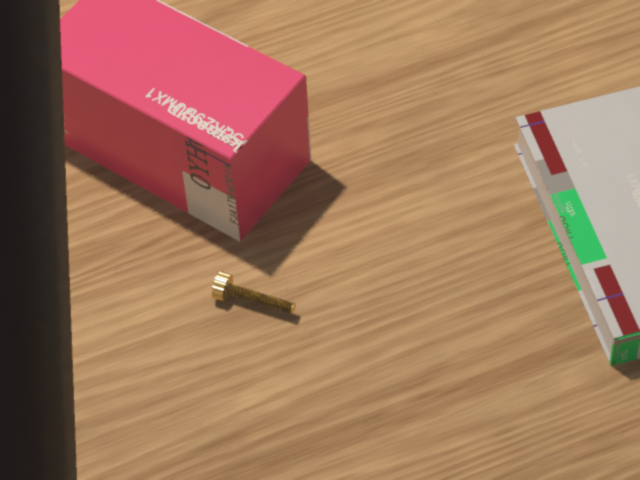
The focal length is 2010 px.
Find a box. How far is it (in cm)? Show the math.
Position in the image: (182, 110)
Endpoints: (134, 182), (217, 31)
Apparent size = √((217 - 134)² + (182 - 31)²) = 172 px
Actual size ≈ 9.5 cm
Distance = focal length × actual size / apparent size = 2010 × 9.5 / 172 = 111.0 cm
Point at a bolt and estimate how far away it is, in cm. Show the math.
Position in the image: (229, 288)
Endpoints: (214, 283), (294, 310)
Apparent size = √((294 - 214)² + (310 - 283)²) = 84 px
Actual size ≈ 4.3 cm
Distance = focal length × actual size / apparent size = 2010 × 4.3 / 84 = 102.9 cm
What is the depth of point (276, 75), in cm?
102.8
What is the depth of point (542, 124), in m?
1.064
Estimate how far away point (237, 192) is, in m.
1.023
